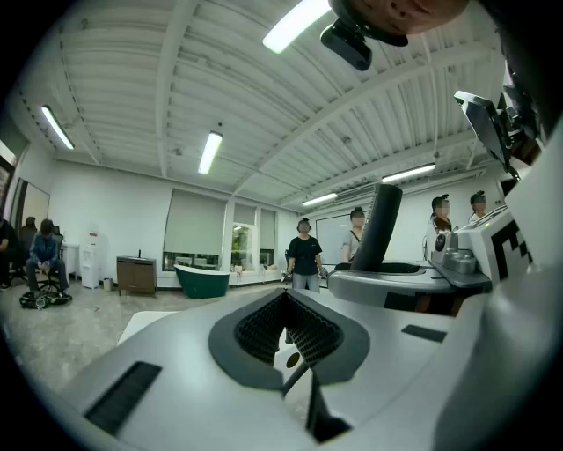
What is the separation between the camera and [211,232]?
3379 mm

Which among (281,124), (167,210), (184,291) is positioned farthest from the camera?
(167,210)

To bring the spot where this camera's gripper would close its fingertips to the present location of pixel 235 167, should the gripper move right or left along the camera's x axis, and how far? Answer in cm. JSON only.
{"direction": "left", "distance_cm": 107.4}

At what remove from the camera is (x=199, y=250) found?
3.109 meters

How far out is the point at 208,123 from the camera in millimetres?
1533

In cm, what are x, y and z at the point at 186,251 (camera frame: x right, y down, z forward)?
(-243.7, 69.7, 289.9)

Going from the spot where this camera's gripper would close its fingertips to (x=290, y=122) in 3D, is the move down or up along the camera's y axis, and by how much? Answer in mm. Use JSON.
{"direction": "up", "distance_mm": 1512}

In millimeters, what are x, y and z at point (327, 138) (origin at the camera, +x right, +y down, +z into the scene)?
(731, -1404, 1904)

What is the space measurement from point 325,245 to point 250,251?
251.5 cm

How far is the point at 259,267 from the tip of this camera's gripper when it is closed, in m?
4.238

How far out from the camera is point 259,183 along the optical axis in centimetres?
348.0

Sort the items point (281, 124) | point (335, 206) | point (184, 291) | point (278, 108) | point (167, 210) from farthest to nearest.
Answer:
point (335, 206), point (167, 210), point (184, 291), point (281, 124), point (278, 108)

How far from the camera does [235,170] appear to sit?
111.26 inches

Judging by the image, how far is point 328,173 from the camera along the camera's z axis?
9.580 feet

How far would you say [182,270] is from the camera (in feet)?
7.061

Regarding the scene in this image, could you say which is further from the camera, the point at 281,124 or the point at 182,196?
the point at 182,196

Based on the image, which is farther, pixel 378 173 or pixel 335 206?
pixel 335 206

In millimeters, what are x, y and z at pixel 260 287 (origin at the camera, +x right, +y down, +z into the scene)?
(-646, 1842, 3595)

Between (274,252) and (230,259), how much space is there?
1.546m

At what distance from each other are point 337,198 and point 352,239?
2.797 m

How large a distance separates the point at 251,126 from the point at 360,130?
5.505 feet

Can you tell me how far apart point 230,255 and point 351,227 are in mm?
3114

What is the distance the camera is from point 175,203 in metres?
2.816

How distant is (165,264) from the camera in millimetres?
2512

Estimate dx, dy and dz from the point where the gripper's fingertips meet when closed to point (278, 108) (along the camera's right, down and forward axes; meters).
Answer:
(-0.070, -1.555, 1.297)

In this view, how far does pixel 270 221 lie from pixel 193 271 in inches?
115.68
